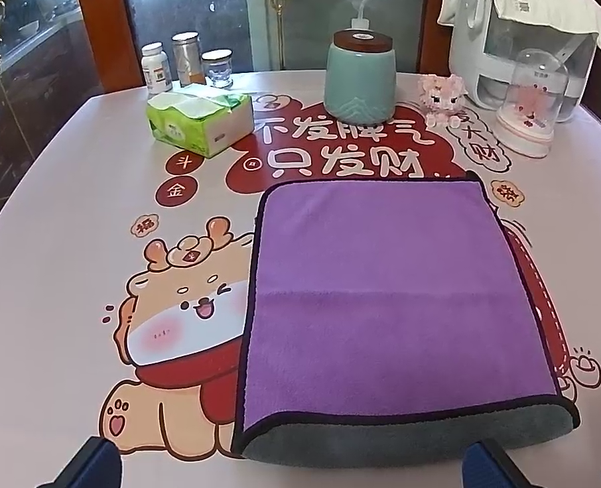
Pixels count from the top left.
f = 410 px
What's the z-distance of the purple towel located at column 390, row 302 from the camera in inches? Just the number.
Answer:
14.9
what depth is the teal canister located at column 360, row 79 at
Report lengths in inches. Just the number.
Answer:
22.3
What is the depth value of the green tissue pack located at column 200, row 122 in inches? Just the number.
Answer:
20.7
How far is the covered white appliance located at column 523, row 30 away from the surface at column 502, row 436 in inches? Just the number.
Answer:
26.4
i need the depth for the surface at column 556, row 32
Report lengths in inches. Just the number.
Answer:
22.0
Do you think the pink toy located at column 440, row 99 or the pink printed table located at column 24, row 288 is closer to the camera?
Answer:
pink printed table
